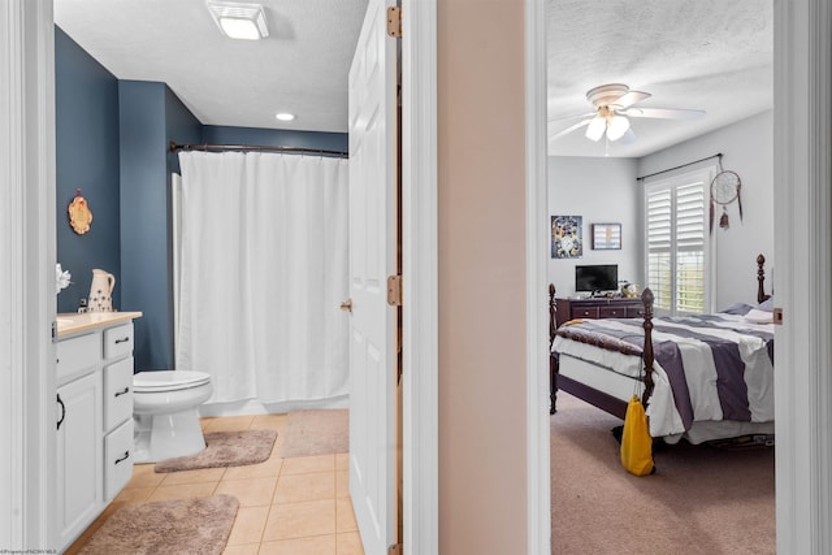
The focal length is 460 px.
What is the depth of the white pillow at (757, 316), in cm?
333.4
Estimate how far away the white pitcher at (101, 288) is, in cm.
261.9
